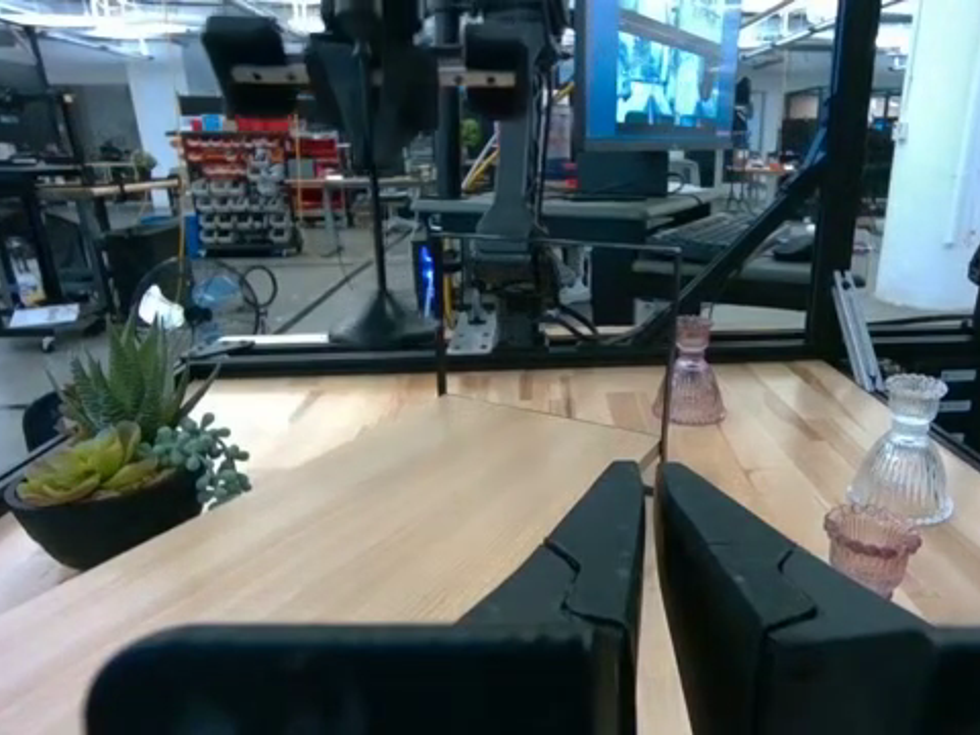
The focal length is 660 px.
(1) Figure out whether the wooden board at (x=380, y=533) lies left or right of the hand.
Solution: left
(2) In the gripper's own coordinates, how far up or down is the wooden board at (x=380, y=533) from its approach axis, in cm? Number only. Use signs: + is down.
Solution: 15
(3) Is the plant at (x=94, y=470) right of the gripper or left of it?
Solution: left
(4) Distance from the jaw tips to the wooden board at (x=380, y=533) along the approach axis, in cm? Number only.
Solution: 22
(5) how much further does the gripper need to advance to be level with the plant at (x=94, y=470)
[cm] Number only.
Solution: 25
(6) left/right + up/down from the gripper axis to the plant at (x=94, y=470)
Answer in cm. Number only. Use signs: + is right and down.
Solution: -30, 13
